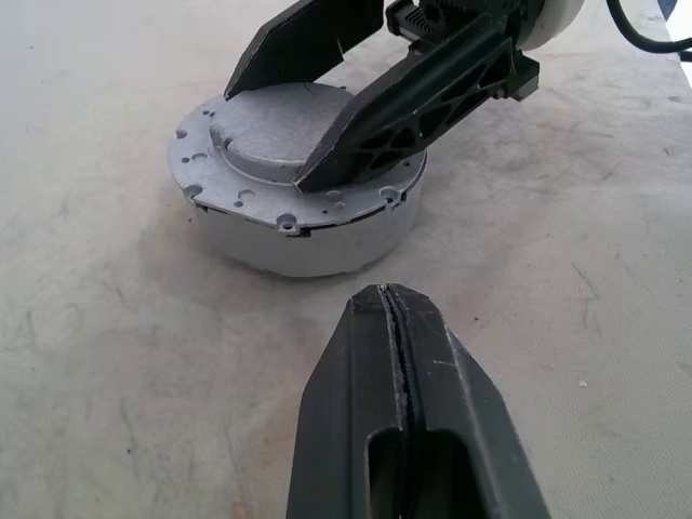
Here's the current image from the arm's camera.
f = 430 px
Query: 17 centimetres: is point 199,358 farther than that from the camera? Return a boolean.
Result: false
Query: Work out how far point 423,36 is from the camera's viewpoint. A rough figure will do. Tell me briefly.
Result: 15 centimetres.
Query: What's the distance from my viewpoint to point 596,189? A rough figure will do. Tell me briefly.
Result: Maybe 18 centimetres.
